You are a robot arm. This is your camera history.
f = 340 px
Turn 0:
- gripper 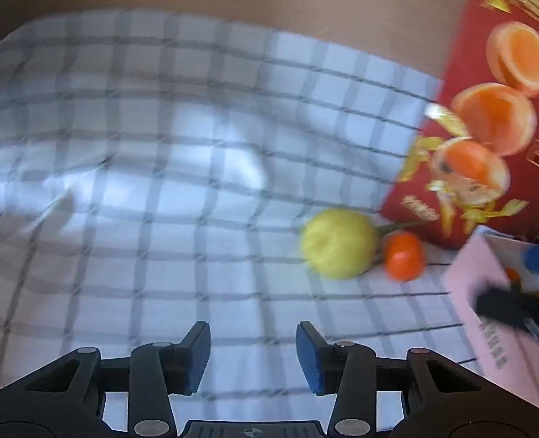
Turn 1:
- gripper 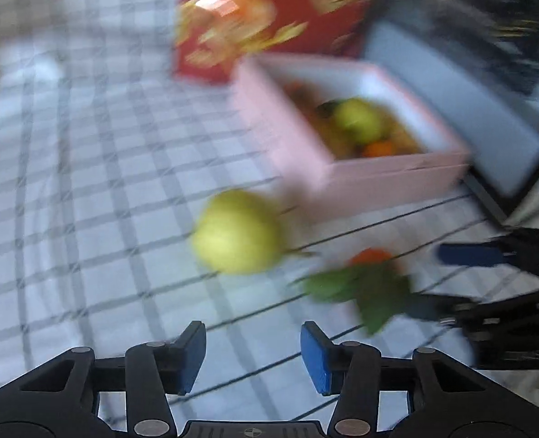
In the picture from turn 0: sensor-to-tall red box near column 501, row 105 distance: 10.2 in.
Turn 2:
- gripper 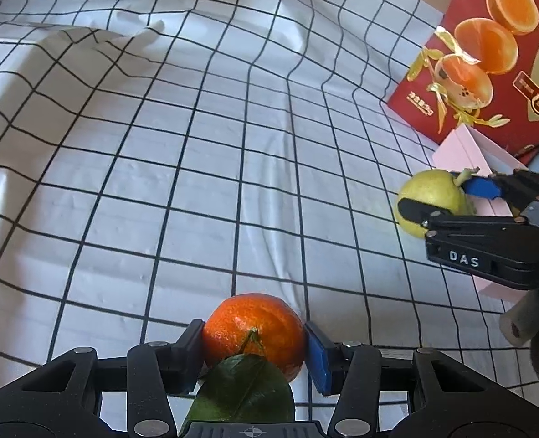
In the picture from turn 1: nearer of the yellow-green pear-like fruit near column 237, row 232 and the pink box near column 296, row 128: The yellow-green pear-like fruit.
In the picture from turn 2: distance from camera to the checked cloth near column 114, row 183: 8.4 in.
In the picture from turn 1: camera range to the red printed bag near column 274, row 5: 14.0 in.
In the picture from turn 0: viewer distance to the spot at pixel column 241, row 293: 10.0 in.
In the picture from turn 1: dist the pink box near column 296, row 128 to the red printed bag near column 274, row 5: 7.8 in.
